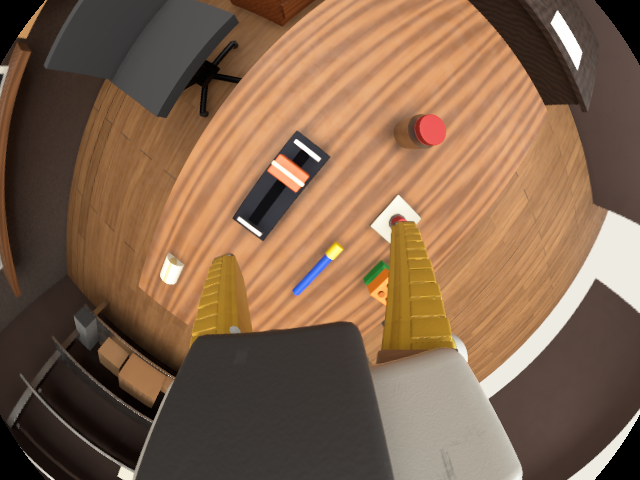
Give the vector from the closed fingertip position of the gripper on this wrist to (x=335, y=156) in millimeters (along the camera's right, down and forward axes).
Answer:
(38, -191, 281)

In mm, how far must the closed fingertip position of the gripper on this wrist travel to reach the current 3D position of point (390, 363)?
127

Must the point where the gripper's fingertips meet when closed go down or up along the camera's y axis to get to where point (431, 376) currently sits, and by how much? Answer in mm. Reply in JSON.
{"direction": "down", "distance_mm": 19}

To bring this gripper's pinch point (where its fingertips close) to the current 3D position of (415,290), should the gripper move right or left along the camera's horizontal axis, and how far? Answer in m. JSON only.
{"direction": "right", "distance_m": 0.043}

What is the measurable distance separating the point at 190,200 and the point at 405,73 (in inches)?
23.49

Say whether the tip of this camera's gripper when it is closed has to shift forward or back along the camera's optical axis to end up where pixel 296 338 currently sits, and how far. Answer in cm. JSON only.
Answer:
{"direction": "back", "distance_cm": 13.7}

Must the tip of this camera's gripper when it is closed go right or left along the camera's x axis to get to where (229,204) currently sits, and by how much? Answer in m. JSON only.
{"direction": "left", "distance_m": 0.208}

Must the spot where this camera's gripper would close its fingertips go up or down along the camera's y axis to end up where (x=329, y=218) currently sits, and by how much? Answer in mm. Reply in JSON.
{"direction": "up", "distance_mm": 60}

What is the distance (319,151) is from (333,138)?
49 mm

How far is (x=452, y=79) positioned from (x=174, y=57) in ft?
3.026

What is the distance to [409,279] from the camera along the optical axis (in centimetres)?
9.0

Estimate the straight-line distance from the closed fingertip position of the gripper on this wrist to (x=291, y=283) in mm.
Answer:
412

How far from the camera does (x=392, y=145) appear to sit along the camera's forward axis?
441 mm

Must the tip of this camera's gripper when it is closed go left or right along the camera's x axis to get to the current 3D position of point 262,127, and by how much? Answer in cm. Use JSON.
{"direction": "left", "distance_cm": 11.9}

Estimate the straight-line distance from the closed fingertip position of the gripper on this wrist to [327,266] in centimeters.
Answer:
38.2

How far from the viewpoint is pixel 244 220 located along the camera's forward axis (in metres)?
0.449

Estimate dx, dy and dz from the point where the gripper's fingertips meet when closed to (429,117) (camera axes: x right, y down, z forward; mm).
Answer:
(196, -225, 141)

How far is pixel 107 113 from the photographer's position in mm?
902

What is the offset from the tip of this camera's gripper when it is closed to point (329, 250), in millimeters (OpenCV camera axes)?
(27, 14, 340)

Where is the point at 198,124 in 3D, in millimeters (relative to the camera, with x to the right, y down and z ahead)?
(-719, -683, 1038)
